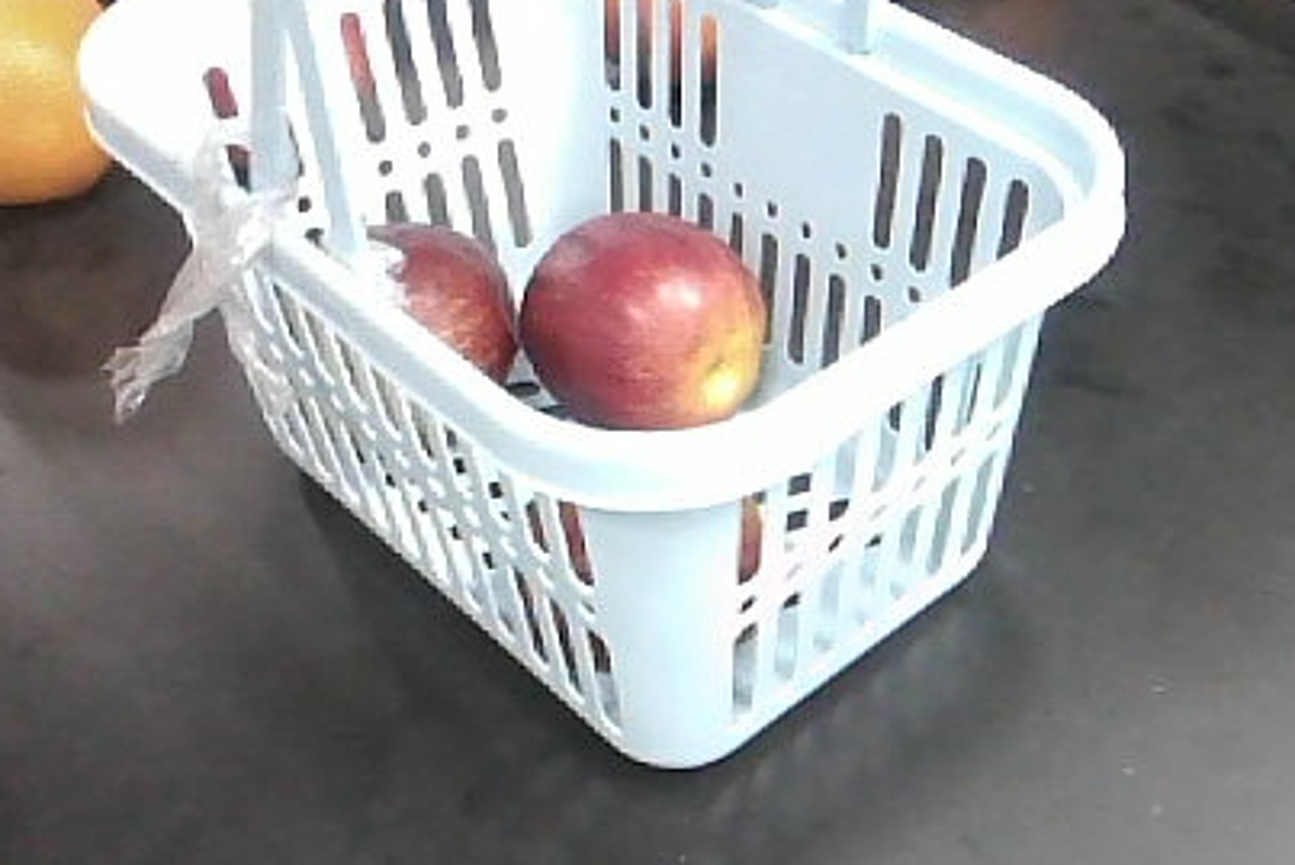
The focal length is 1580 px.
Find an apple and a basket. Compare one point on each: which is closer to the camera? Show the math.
Apple: pixel (644, 319), depth ≈ 51.0 cm
Basket: pixel (837, 522), depth ≈ 42.3 cm
Comparison: 42.3 < 51.0
Answer: basket
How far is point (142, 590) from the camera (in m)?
0.515
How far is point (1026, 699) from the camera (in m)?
0.489
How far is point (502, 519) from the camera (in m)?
0.420
